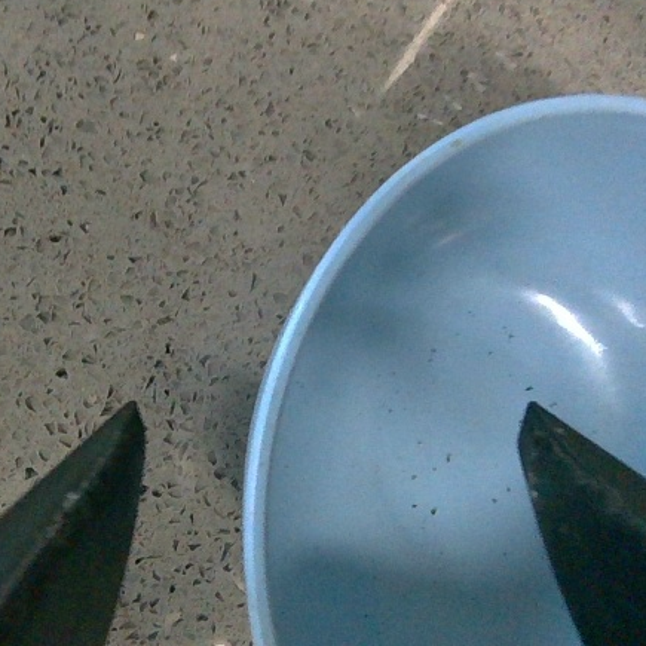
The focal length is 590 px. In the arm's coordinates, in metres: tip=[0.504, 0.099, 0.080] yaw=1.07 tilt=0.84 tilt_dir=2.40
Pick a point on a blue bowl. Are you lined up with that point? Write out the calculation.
Blue bowl: at (554, 259)
Where the gripper would land if lowered vertically: (267, 433)
Offset right in the image ≈ 0.063 m
Offset up in the image ≈ 0.041 m
Image right, in the arm's axes = (cos(yaw), sin(yaw)) = (cos(1.07), sin(1.07)) = (0.480, 0.877)
Image up, in the arm's axes = (-sin(yaw), cos(yaw)) = (-0.877, 0.480)
Move = offset right * image right + offset up * image up = 0.063 * (0.480, 0.877) + 0.041 * (-0.877, 0.480) = (-0.006, 0.075) m
New position = tip + move = (0.504, 0.099) + (-0.006, 0.075) = (0.498, 0.174) m
Length of the move = sqrt((-0.006)^2 + 0.075^2) = 0.075 m
Lined up (within 0.02 m)? 0.075 >= 0.02, so no
